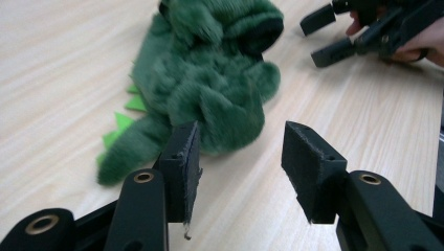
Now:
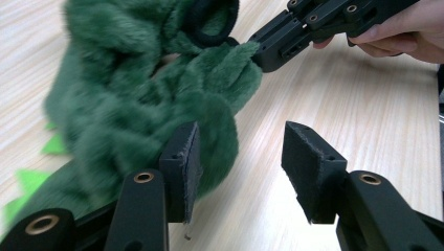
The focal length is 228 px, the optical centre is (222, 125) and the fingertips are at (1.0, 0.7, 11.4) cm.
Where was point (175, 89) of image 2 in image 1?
[224, 72]
